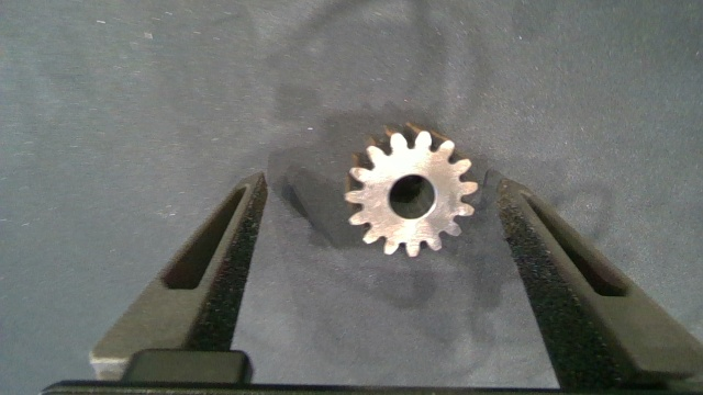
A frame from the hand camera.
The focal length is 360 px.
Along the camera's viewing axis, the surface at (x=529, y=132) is 134 mm out.
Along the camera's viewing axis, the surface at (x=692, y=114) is 135 mm out.
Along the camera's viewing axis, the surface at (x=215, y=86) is 125 mm out.
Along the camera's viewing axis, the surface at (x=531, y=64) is 126 mm out.
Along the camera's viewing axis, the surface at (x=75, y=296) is 151 mm out.
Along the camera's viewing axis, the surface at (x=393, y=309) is 159 mm out.
